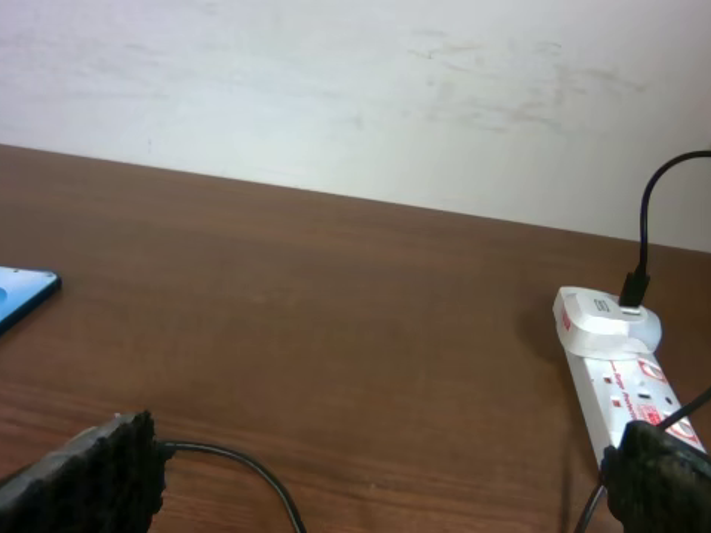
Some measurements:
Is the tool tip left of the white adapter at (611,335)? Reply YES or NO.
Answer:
YES
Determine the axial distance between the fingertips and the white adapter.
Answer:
~224 millimeters
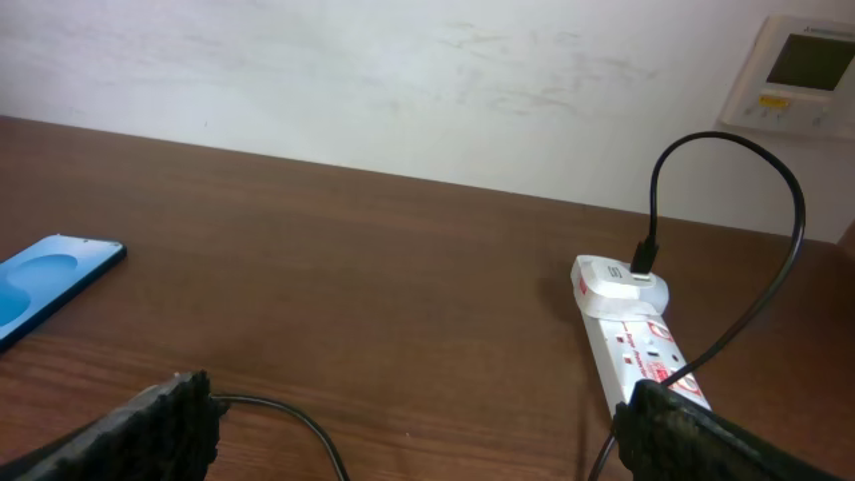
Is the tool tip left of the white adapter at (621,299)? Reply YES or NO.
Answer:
YES
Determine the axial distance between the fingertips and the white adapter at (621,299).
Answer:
~224 millimeters
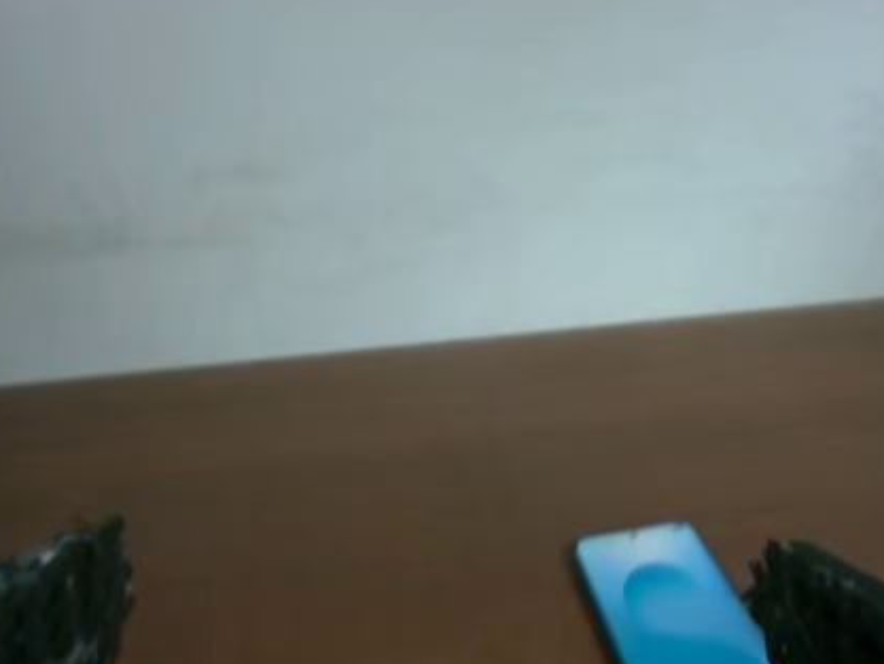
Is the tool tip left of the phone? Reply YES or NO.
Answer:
YES
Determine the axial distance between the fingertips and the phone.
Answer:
~174 millimeters
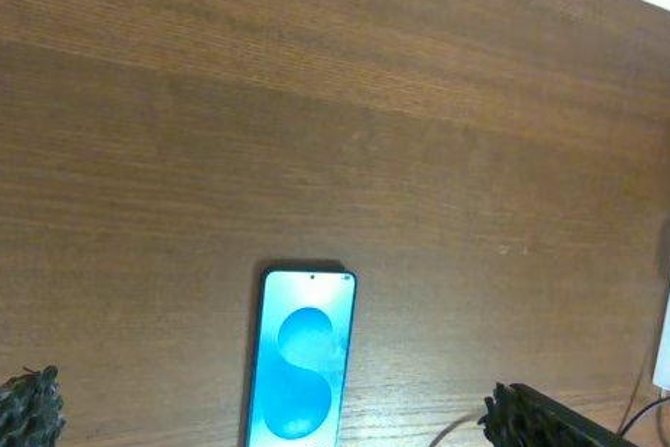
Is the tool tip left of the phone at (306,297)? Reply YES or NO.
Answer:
YES
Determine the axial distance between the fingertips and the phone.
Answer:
~218 millimeters
